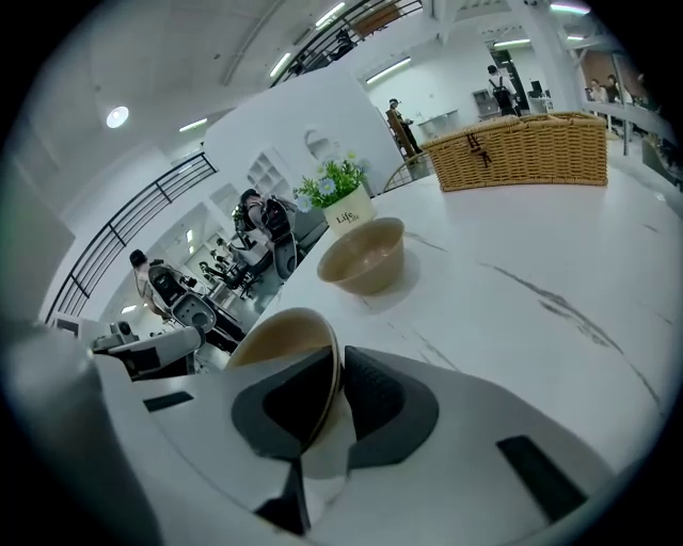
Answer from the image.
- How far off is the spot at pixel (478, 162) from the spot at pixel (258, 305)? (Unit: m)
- Around 2.89 meters, point to point.
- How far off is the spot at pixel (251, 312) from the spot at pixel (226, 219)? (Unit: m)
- Around 2.70 meters, point to point.
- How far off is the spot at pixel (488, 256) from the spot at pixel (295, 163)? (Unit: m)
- Around 3.16 meters, point to point.
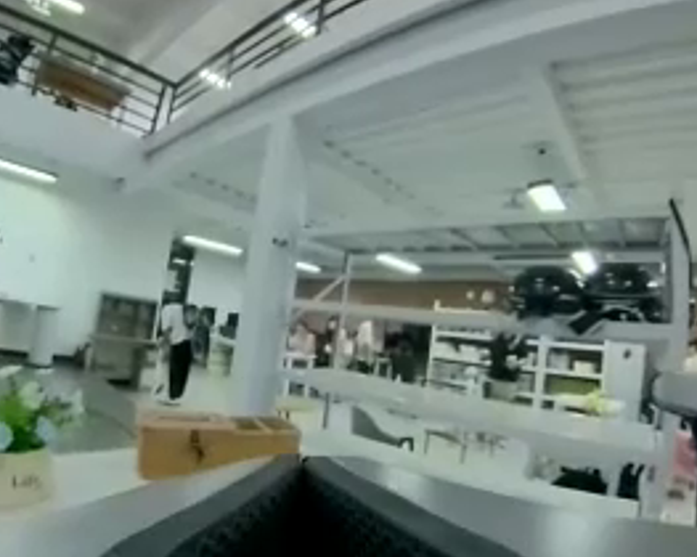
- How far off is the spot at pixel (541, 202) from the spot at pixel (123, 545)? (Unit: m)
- Around 3.38 meters, point to point.
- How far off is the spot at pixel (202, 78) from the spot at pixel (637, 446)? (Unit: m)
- Around 4.63 meters, point to point.
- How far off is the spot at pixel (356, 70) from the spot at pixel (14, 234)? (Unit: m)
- Around 3.96 meters, point to point.
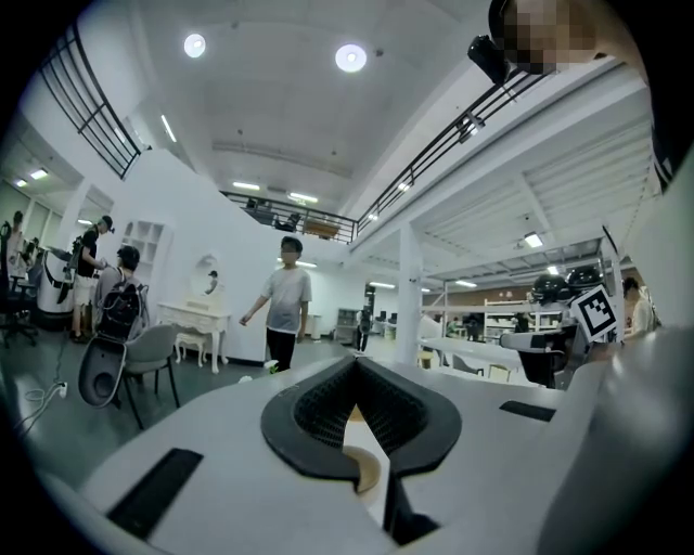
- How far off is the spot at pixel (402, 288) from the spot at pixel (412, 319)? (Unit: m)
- Around 0.43 meters, point to point.
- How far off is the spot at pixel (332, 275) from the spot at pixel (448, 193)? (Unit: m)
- Around 3.91 meters, point to point.
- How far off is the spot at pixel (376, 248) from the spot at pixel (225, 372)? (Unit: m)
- Around 3.40 meters, point to point.
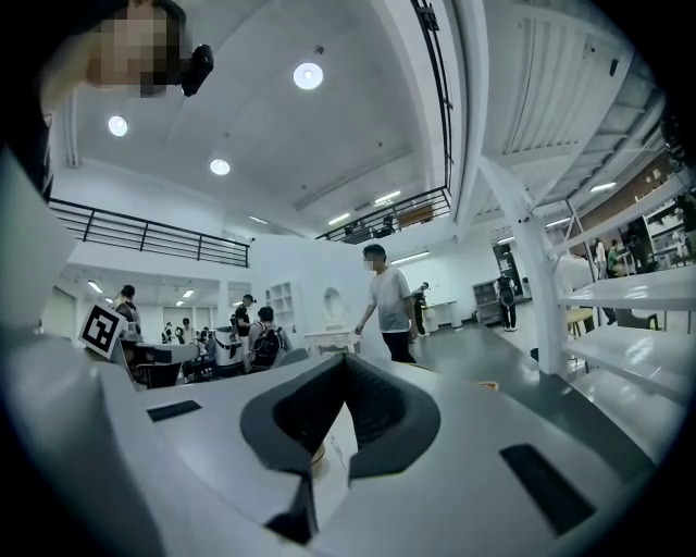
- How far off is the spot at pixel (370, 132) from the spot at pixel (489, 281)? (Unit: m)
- Around 5.04 meters, point to point.
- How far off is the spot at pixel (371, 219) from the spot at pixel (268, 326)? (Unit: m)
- Around 4.14 meters, point to point.
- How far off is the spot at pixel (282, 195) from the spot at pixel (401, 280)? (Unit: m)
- Around 5.58 meters, point to point.
